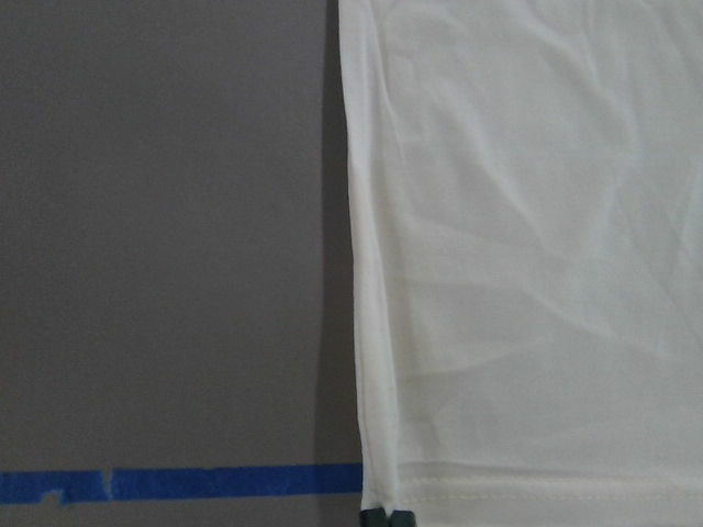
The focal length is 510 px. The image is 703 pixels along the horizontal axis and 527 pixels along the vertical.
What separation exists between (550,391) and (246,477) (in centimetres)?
11.3

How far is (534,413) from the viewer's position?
0.187 meters

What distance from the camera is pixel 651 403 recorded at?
0.639 feet

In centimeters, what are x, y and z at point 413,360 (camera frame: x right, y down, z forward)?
(2.2, 3.3, 18.1)

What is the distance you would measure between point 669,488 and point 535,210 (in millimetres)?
119

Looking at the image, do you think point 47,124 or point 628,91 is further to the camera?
point 628,91

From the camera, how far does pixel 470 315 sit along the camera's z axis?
185 millimetres

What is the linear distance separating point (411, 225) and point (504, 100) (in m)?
0.059

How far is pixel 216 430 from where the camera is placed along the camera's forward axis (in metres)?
0.172

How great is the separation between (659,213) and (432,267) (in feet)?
0.310

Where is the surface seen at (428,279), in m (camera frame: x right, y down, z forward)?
(0.027, 0.005, 0.183)

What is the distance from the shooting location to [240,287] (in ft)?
0.572

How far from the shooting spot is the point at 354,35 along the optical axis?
18.2 centimetres

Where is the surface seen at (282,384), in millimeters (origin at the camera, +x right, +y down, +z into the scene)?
(-24, 41, 175)

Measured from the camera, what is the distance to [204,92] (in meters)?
0.175

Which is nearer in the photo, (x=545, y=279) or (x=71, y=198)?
(x=71, y=198)

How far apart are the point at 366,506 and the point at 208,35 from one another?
0.164 meters

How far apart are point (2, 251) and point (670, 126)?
24.5 centimetres

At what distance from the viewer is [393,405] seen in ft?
0.564

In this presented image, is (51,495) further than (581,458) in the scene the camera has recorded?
No

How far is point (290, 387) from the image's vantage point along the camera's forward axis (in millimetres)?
175
